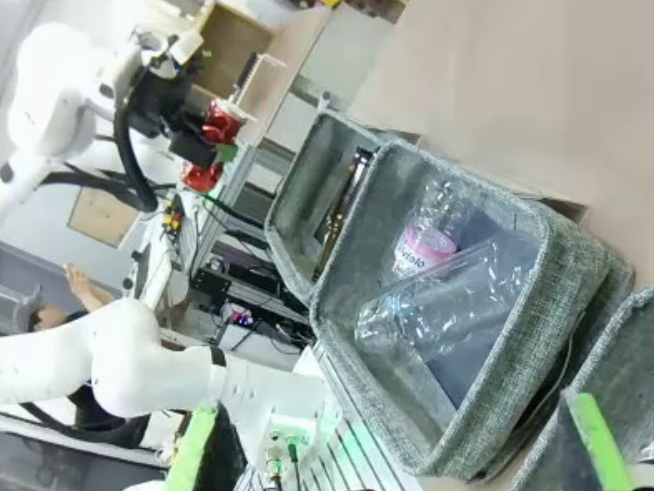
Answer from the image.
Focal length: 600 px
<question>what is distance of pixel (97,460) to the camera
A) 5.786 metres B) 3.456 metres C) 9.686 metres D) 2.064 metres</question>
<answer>B</answer>
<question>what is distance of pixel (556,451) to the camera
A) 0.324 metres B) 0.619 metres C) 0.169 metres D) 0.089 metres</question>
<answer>A</answer>
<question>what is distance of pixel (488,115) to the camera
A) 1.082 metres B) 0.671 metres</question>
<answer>B</answer>
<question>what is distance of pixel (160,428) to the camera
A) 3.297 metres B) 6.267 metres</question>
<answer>A</answer>
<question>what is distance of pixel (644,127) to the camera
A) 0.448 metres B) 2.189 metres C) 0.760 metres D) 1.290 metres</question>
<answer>A</answer>
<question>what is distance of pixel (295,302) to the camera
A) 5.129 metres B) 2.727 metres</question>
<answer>B</answer>
